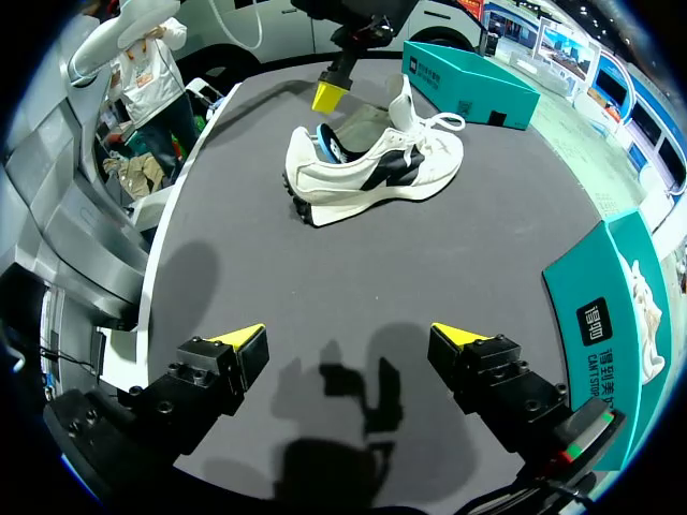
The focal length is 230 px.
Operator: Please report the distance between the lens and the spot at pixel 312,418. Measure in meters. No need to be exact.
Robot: Estimated at 0.19 meters.
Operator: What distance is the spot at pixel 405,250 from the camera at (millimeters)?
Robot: That's 285 millimeters.
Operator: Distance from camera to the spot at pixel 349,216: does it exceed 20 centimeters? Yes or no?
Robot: yes
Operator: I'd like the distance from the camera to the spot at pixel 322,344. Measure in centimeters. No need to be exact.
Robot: Maybe 23 centimeters.
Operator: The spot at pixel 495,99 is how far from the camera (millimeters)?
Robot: Somewhere near 380 millimeters.
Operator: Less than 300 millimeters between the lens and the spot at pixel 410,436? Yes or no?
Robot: yes
